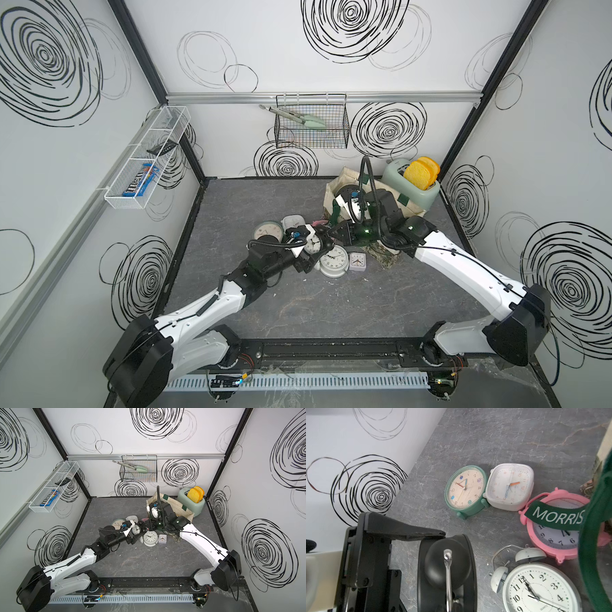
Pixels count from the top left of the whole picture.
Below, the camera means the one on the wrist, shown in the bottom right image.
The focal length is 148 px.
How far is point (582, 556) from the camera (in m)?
0.167
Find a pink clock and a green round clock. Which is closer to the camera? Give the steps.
Pink clock: pixel (562, 535), depth ≈ 25.5 cm
Green round clock: pixel (466, 490), depth ≈ 39.2 cm
Compare the depths: 25.5 < 39.2
Closer: pink clock
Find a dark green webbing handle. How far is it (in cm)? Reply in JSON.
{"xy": [557, 517], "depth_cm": 24.4}
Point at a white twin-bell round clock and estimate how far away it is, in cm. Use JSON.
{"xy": [539, 599], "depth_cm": 23.1}
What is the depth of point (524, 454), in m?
0.362
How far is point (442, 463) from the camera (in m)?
0.519
